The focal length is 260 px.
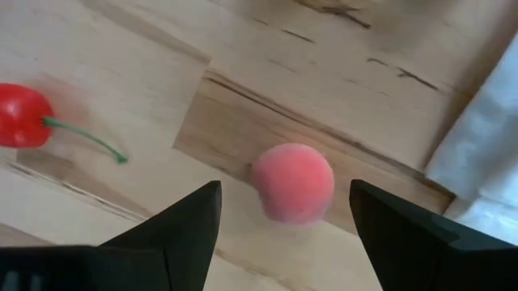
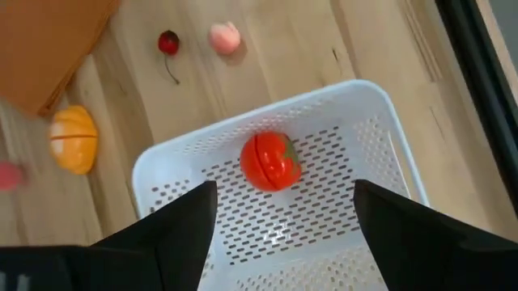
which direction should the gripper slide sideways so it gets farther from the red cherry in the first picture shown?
right

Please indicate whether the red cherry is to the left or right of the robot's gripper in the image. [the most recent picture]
left

